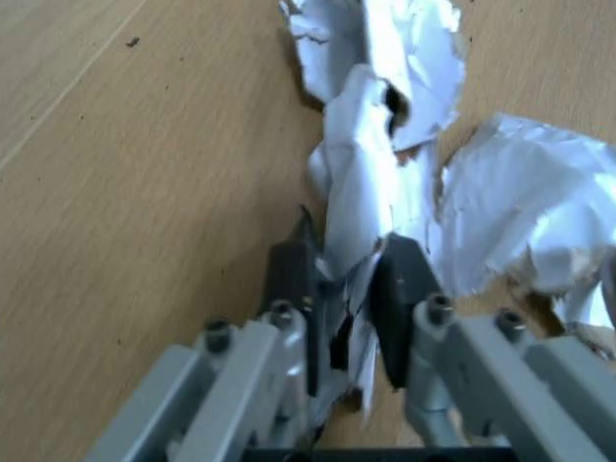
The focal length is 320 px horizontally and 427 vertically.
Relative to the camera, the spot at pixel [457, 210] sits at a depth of 13.7 cm.
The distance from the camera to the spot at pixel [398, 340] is 9.5 cm.
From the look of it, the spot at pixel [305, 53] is 15.8 cm from the camera.
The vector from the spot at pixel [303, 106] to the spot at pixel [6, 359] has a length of 15.0 cm.
